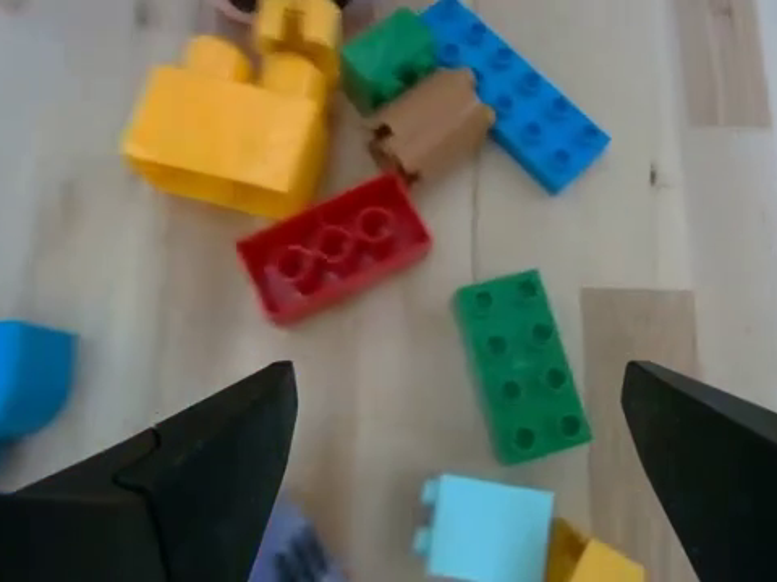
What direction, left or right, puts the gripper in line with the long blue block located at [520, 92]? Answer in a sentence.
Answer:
To center on the long blue block located at [520, 92], the arm must translate right.
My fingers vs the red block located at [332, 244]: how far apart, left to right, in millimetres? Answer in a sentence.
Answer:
The arm's lateral step to align the jaws with the red block located at [332, 244] is 43 millimetres left.
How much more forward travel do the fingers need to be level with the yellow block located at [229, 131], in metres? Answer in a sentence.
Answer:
The along-axis distance from the fingertips to the yellow block located at [229, 131] works out to 0.097 metres.
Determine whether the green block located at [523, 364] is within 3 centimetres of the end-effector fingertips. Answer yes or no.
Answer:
no
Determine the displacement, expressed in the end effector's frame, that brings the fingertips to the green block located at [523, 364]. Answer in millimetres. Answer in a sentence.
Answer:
The TCP reaches the green block located at [523, 364] after a tool-frame translation of 25 millimetres right, 29 millimetres down and 67 millimetres forward.
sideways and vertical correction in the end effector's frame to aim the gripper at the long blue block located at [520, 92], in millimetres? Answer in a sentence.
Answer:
The sideways and vertical offset from the gripper's axis to the long blue block located at [520, 92] is 30 millimetres right and 61 millimetres up.
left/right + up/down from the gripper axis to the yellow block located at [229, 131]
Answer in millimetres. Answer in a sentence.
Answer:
The sideways and vertical offset from the gripper's axis to the yellow block located at [229, 131] is 79 millimetres left and 47 millimetres up.
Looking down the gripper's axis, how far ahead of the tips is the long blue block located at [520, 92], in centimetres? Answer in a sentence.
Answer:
The remaining forward travel before the fingers are even with the long blue block located at [520, 92] is 13.6 centimetres.
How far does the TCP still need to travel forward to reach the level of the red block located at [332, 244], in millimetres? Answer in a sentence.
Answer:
To be level with the red block located at [332, 244], the gripper must still advance 90 millimetres.
